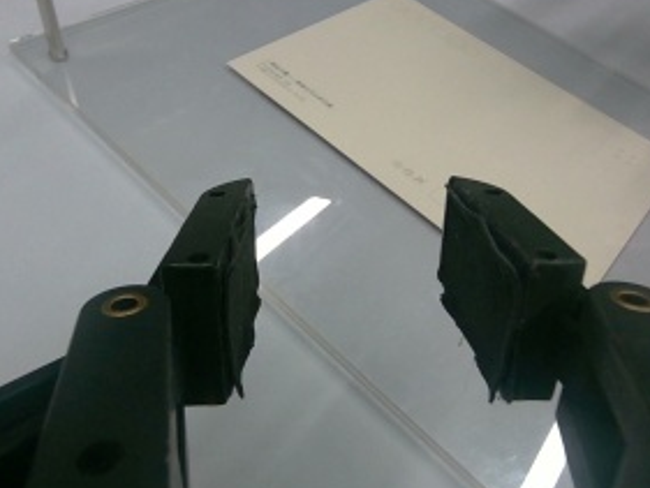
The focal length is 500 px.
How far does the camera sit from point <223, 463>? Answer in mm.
134 mm
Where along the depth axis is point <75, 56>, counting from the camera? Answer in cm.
22.4 cm
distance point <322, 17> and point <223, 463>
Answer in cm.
23.4 cm
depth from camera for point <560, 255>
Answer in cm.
8.0 cm
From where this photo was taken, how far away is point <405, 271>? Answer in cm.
18.2 cm
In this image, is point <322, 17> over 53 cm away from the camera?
Nope
